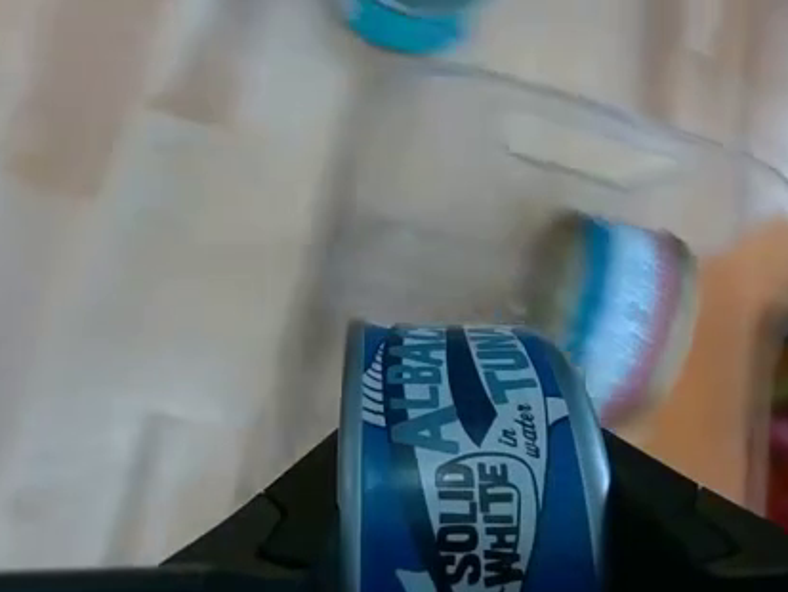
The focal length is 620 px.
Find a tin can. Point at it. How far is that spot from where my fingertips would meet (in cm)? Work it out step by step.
Where the fingertips would meet: pixel (474, 447), depth ≈ 10.9 cm
Tin can: pixel (414, 27), depth ≈ 28.8 cm
Ahead = object depth - fingertip depth = 28.8 - 10.9 = 17.9 cm
Right of the fingertips ≈ -1.0 cm
Down from the fingertips ≈ -16.5 cm
Distance = sqrt(ahead^2 + right^2 + down^2) = sqrt(17.9^2 + (-1.0)^2 + (-16.5)^2) = 24.4 cm
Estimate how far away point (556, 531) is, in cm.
7.2
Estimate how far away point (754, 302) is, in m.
0.255
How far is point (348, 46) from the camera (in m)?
0.304
